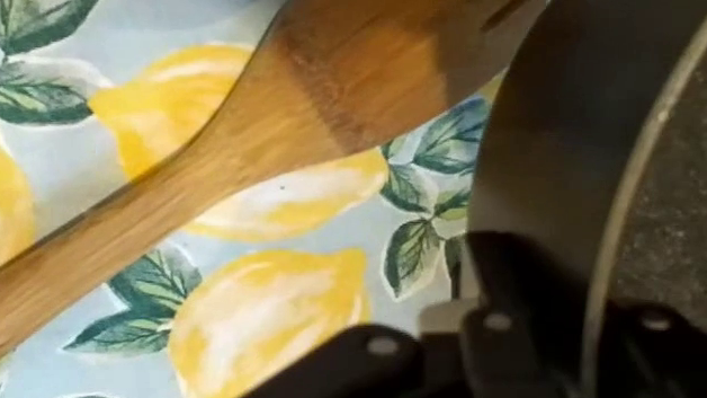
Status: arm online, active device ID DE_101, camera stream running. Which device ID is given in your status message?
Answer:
The active device ID is DE_101.
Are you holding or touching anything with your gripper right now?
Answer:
I can't tell for sure, because the black gripper parts overlap the dark pan or pot in my view.
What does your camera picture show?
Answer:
It shows a wooden spatula-like utensil on a lemon-patterned cloth beside a dark pan or pot, with black gripper parts at the bottom.
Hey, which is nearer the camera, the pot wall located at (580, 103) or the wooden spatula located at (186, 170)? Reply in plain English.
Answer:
The pot wall, I think.
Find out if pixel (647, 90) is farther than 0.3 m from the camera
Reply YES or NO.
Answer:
NO
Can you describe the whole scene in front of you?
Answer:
A wooden utensil lies diagonally across a pale blue cloth printed with yellow lemons and green leaves. On the right is part of a dark, round-sided pan or pot with a lighter rim. Black gripper parts show along the bottom edge.
